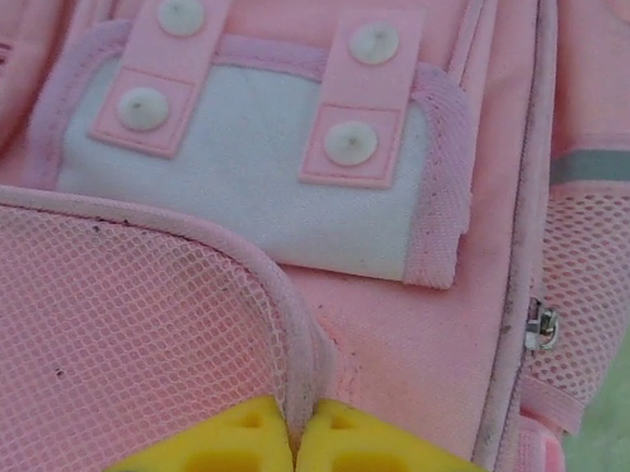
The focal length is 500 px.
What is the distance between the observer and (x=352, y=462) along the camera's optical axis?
2.77 inches

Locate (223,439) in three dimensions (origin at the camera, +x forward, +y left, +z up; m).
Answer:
(0.072, 0.013, -0.030)

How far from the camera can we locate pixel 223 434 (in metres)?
0.073

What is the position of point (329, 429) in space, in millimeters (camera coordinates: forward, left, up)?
(76, -2, -30)

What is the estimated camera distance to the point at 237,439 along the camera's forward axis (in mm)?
72

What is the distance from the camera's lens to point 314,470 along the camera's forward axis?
0.065 metres

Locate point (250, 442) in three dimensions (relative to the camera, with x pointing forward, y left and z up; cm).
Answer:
(7.2, 1.0, -3.0)

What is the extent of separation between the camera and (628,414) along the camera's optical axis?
260 mm

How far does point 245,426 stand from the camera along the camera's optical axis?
7.7 centimetres

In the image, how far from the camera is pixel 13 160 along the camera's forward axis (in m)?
0.140

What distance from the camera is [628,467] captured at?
0.260 m

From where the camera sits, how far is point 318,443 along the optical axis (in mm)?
71
